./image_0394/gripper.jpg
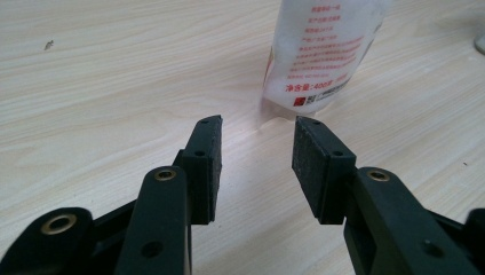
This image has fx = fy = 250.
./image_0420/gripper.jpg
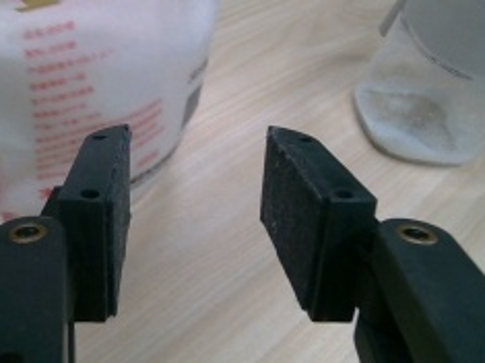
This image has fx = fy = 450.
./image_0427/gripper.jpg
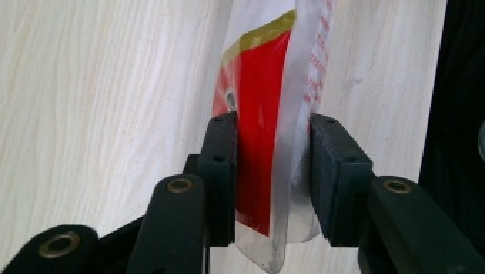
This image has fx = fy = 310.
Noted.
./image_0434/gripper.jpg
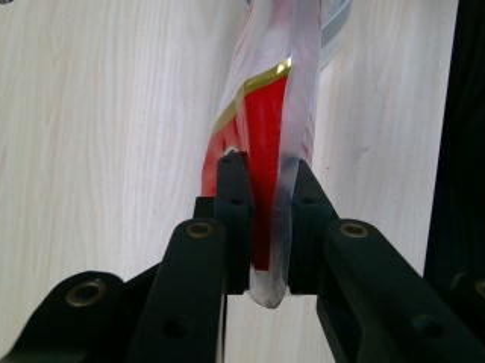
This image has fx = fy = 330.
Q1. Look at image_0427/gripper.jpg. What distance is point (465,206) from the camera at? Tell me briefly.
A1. Roughly 32.7cm from the viewpoint.

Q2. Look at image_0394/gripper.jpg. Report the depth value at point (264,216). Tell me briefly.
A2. The depth is 15.3cm.

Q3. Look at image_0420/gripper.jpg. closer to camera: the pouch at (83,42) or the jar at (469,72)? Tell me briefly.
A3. The pouch, by the look of it.

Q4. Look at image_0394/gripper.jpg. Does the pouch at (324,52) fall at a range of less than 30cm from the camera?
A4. Yes.

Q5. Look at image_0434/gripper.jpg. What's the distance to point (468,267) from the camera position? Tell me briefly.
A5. I'd say 37.5cm.

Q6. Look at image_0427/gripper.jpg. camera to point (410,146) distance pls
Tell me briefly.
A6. Roughly 27.3cm from the viewpoint.

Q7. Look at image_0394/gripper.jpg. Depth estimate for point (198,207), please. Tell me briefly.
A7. Close to 8.2cm.

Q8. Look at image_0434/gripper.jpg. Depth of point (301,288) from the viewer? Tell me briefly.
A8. It's about 8.8cm away.

